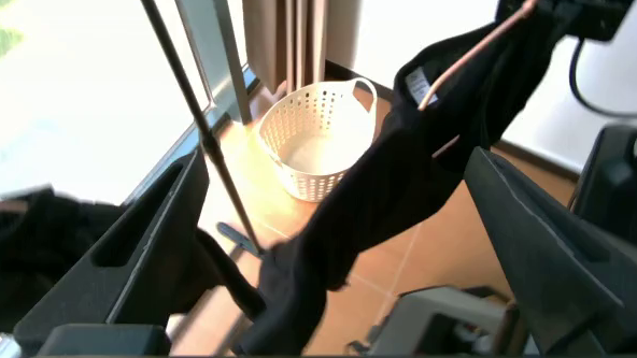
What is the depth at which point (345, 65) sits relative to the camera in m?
1.65

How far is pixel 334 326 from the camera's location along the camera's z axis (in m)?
1.25

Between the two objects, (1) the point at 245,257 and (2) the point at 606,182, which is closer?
(2) the point at 606,182

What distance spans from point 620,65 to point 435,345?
3.318ft

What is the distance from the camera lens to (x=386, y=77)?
5.305 ft

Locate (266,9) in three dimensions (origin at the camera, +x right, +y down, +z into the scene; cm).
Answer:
(-18.7, -60.4, 122.2)

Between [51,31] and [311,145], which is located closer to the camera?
[51,31]

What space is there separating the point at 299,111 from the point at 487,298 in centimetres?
94.0

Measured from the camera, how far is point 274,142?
142.1 centimetres

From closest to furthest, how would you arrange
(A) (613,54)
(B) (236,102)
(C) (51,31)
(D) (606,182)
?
(D) (606,182) < (C) (51,31) < (A) (613,54) < (B) (236,102)

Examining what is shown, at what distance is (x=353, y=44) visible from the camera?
60.46 inches

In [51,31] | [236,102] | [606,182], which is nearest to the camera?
[606,182]

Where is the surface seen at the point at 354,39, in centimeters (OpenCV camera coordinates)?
(15.4, -60.8, 150.5)

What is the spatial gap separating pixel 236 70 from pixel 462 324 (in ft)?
3.83

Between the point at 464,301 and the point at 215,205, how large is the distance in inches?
38.66

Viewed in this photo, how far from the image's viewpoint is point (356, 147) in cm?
148.3

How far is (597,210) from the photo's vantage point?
50.1 centimetres

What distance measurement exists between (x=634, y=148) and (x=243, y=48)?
133.6 cm

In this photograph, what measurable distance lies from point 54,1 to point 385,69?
123.0cm

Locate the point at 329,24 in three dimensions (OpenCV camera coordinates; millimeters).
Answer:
(46, -667, 1485)

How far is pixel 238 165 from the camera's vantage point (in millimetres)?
1542

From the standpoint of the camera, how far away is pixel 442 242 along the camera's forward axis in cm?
137.9
